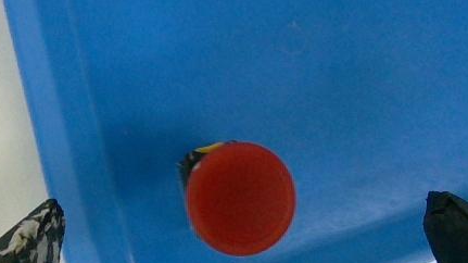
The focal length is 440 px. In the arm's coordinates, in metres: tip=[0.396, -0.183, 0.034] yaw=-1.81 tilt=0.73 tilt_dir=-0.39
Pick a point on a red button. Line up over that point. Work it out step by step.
Red button: pixel (239, 197)
Going straight down, the gripper lands at: (218, 210)
Gap right in the image ≈ 0.007 m
Gap up in the image ≈ 0.004 m
Image right, in the arm's axes = (cos(yaw), sin(yaw)) = (cos(-1.81), sin(-1.81)) = (-0.237, -0.972)
Image up, in the arm's axes = (-sin(yaw), cos(yaw)) = (0.972, -0.237)
Move = gap right * image right + gap up * image up = 0.007 * (-0.237, -0.972) + 0.004 * (0.972, -0.237) = (0.002, -0.008) m
Target = tip + move = (0.396, -0.183) + (0.002, -0.008) = (0.398, -0.191) m
Distance to move = sqrt(0.002^2 + (-0.008)^2) = 0.008 m
Lined up already (within 0.02 m)? 0.008 < 0.02, so yes
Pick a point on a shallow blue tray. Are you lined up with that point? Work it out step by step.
Shallow blue tray: pixel (60, 170)
Going straight down, the gripper lands at: (218, 210)
Gap right in the image ≈ -0.062 m
Gap up in the image ≈ 0.018 m
Image right, in the arm's axes = (cos(yaw), sin(yaw)) = (cos(-1.81), sin(-1.81)) = (-0.237, -0.972)
Image up, in the arm's axes = (-sin(yaw), cos(yaw)) = (0.972, -0.237)
Move = gap right * image right + gap up * image up = -0.062 * (-0.237, -0.972) + 0.018 * (0.972, -0.237) = (0.032, 0.056) m
Target = tip + move = (0.396, -0.183) + (0.032, 0.056) = (0.428, -0.127) m
Distance to move = sqrt(0.032^2 + 0.056^2) = 0.064 m
Lined up (within 0.02 m)? 0.064 >= 0.02, so no
